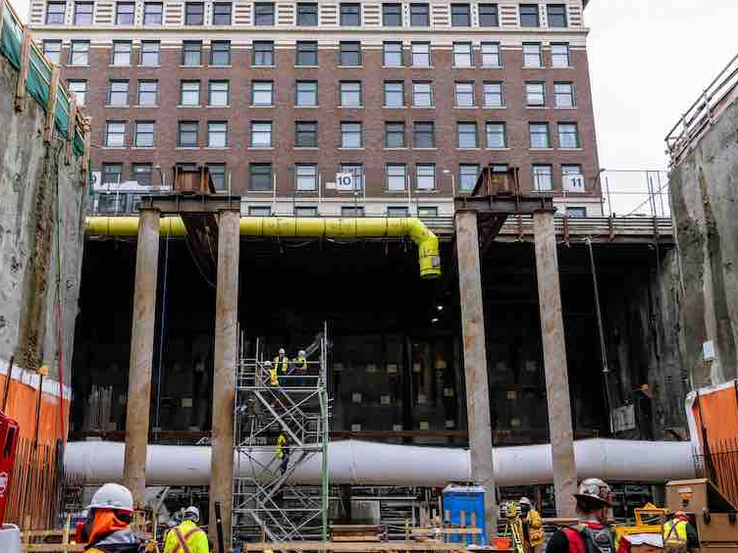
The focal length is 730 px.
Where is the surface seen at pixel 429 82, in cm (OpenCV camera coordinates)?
(325, -1057, 4025)

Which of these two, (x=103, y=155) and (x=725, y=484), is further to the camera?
(x=103, y=155)

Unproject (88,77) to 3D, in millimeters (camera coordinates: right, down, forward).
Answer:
(-15016, -10654, 38506)

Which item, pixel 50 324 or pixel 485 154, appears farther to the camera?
pixel 485 154

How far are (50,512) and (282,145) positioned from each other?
76.7ft

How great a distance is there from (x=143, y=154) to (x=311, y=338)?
1289cm

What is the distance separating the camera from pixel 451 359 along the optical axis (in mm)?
36542

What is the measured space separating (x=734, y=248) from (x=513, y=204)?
6699 mm

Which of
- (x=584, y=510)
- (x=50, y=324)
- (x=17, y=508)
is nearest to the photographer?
(x=584, y=510)

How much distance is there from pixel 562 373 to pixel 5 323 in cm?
1576

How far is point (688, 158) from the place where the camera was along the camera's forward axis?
26.1 meters

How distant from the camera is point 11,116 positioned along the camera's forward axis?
18.5 metres

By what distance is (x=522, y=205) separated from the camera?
80.3 ft

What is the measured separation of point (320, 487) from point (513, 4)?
30506mm

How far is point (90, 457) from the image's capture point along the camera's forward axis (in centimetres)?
2095

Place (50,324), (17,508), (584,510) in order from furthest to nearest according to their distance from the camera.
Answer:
(50,324)
(17,508)
(584,510)

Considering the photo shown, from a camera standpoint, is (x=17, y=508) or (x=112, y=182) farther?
(x=112, y=182)

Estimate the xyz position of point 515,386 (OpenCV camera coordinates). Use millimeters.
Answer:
(7052, 5330, 36037)

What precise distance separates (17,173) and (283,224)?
10121 mm

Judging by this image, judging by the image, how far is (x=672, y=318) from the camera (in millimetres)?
27572

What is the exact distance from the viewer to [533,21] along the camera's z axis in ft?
139

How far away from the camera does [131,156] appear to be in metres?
37.2

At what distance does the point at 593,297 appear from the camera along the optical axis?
35923 mm
